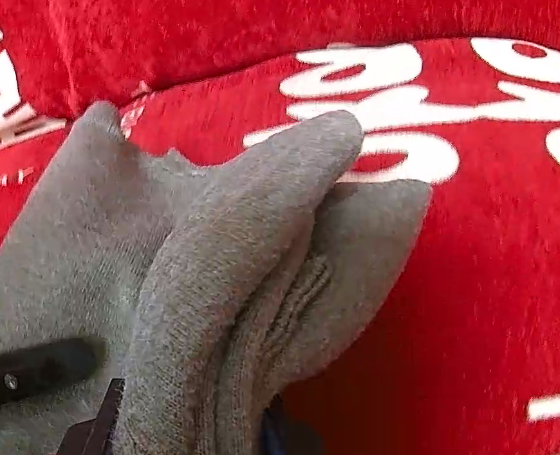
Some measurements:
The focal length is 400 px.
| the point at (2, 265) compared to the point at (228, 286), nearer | The point at (228, 286) |
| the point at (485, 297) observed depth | 7 inches |
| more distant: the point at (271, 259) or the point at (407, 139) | The point at (407, 139) |
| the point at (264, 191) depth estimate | 4 inches |
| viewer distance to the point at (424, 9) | 13 inches |
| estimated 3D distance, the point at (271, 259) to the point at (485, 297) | 6 inches |
